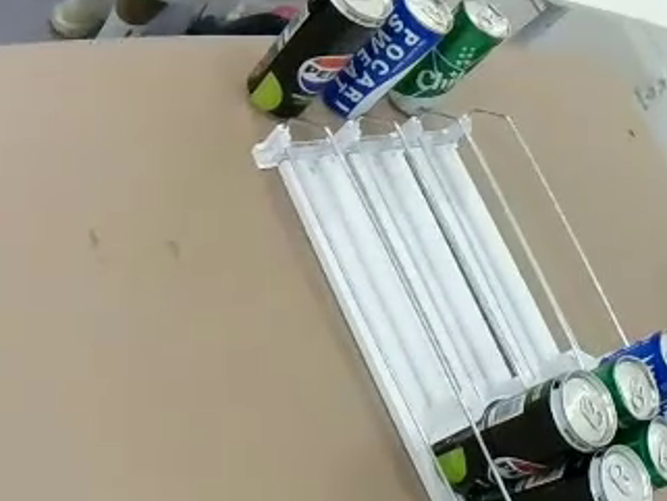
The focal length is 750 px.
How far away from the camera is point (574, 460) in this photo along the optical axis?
45.9 cm

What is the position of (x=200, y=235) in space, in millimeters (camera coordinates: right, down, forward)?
(-96, -11, 541)

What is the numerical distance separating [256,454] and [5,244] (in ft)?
0.70

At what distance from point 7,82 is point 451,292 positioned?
0.40 meters

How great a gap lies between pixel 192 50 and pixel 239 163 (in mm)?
113

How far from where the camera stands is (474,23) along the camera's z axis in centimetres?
63.6

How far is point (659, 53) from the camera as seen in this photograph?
1985 millimetres

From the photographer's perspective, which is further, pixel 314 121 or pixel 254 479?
pixel 314 121

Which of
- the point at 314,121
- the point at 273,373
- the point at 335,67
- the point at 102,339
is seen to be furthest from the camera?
the point at 314,121

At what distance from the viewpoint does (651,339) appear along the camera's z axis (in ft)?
1.83

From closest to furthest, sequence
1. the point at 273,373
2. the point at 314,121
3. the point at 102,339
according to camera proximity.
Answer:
the point at 102,339
the point at 273,373
the point at 314,121

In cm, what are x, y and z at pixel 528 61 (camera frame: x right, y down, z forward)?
(24.5, -24.7, 93.0)

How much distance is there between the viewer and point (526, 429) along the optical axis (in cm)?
46.4

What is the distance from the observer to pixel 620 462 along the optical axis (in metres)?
0.45

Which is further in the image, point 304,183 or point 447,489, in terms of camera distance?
point 304,183

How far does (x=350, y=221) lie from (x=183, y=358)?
196mm

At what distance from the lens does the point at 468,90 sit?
81.8cm

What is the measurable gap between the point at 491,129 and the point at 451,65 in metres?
0.15

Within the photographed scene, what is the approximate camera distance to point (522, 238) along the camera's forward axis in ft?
2.46

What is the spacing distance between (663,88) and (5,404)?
202.4cm

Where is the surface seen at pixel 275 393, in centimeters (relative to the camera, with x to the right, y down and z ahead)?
(-4.1, 9.8, 51.3)

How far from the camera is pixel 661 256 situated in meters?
0.90

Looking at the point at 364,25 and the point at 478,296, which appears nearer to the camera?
the point at 364,25
